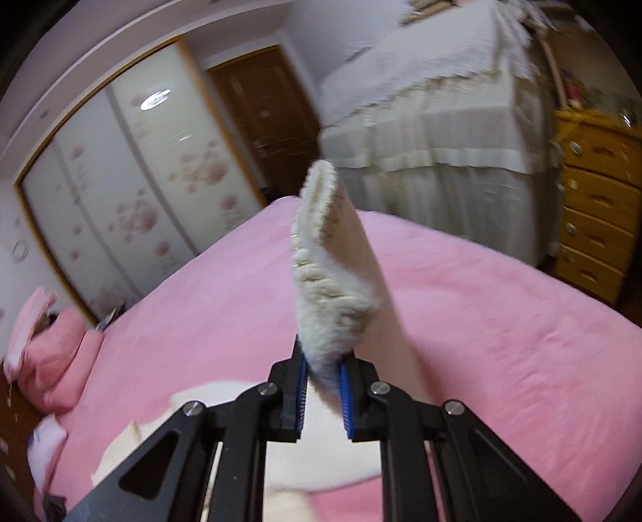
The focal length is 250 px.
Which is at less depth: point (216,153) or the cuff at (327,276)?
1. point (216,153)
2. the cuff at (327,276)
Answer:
2.
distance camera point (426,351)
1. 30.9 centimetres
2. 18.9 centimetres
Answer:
1.
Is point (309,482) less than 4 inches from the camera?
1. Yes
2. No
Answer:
2.
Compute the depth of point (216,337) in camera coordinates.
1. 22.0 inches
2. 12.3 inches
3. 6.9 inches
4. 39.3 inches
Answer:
1.
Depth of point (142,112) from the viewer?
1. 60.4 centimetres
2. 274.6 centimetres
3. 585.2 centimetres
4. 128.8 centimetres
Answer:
4.
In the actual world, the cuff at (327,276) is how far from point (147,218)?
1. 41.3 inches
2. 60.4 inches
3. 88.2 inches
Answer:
3.
